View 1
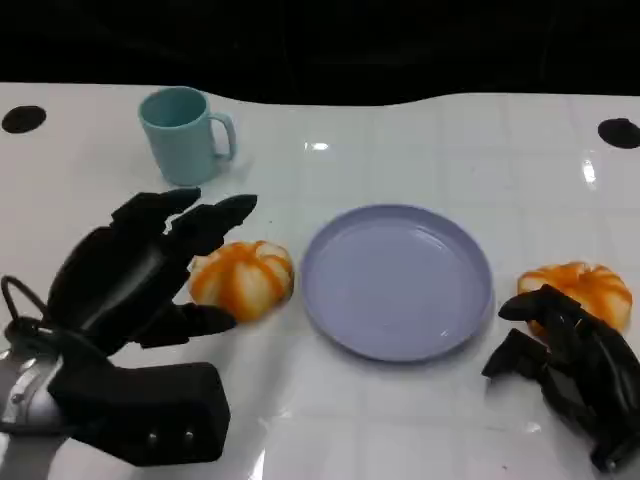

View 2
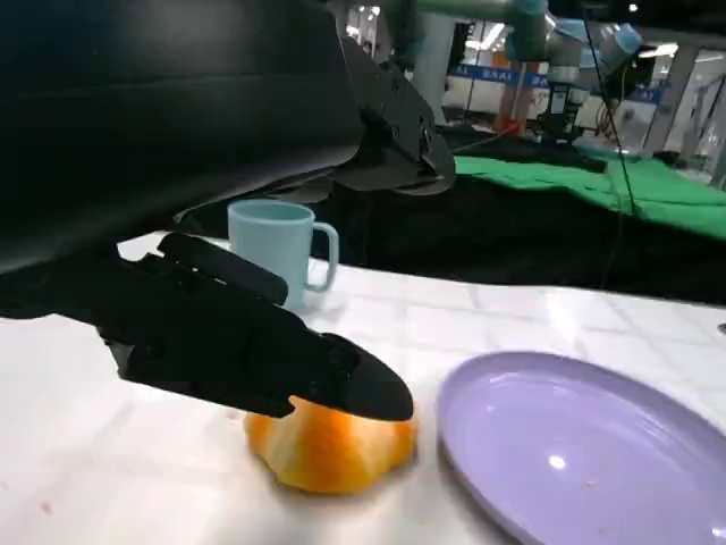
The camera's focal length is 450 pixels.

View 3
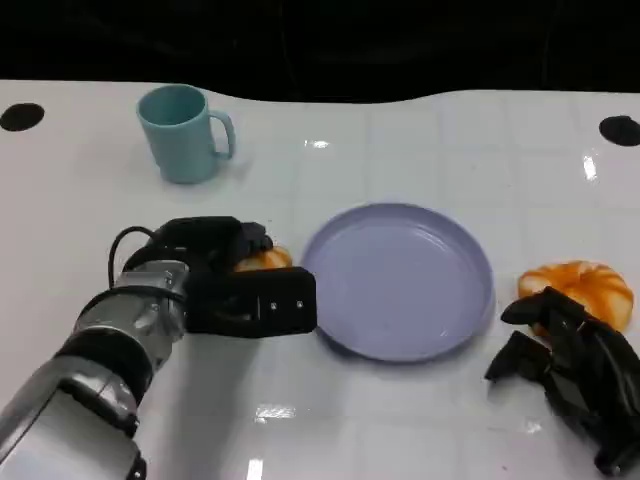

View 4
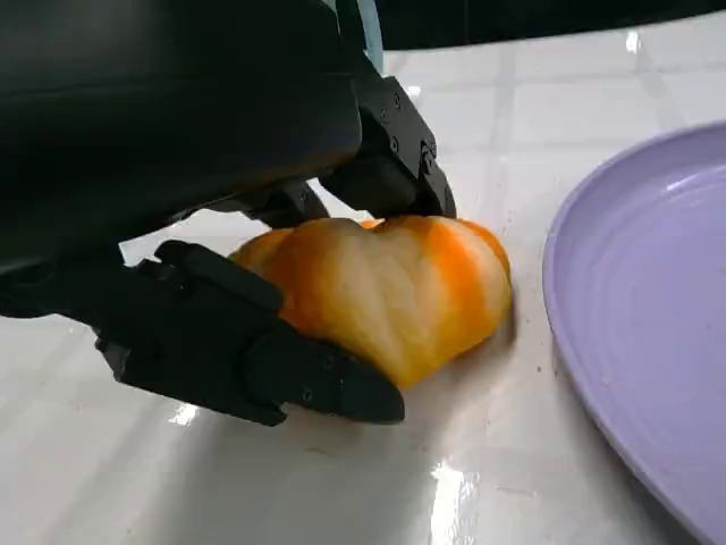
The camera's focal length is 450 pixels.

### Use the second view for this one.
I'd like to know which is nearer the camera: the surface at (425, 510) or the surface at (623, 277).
the surface at (425, 510)

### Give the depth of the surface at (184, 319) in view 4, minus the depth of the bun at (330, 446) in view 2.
-15 cm

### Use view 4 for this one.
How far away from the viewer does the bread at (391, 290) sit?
13 cm

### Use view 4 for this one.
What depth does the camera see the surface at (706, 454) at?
12 cm

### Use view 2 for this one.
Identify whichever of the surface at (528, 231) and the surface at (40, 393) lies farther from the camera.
the surface at (528, 231)

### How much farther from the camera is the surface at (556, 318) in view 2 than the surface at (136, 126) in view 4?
45 cm

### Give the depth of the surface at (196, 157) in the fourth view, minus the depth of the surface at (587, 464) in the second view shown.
-22 cm

